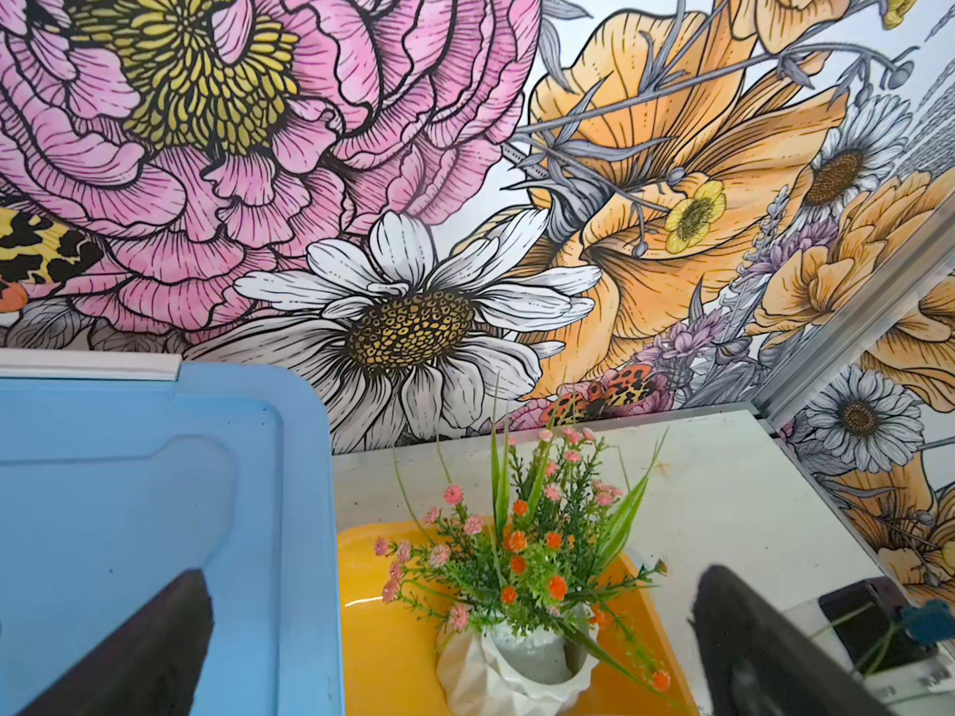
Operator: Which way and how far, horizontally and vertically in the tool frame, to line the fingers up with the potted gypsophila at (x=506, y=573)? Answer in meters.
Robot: Move the gripper 0.03 m to the right and 0.17 m down.
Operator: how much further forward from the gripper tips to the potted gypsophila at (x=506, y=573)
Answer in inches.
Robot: About 5 in, forward only.
